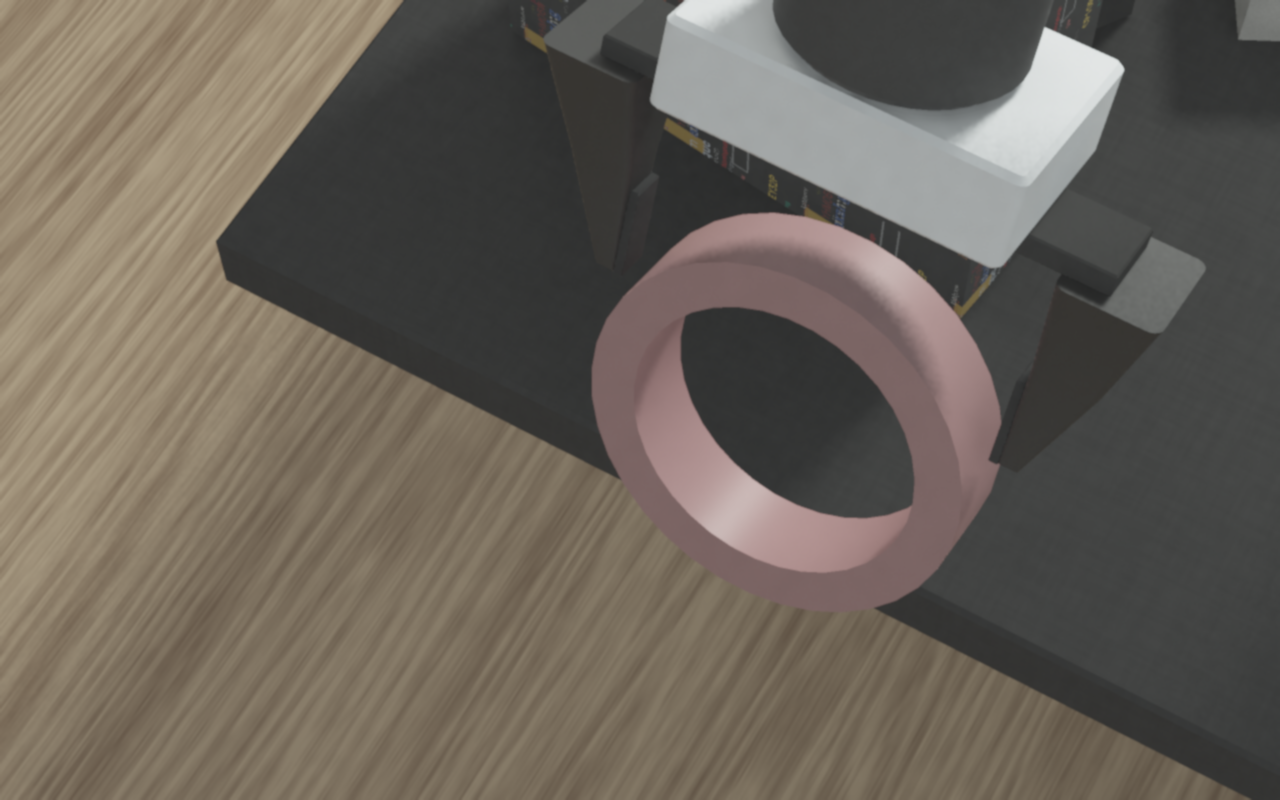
| farther object (the spot at x=670, y=281 | the spot at x=1265, y=320) | the spot at x=1265, y=320 |
| camera-to-spot at x=973, y=115 distance | 54.3cm |
| the spot at x=654, y=101 distance from lens | 56.6cm |
| closer to viewer the spot at x=1083, y=189 vs the spot at x=573, y=133 | the spot at x=573, y=133 |
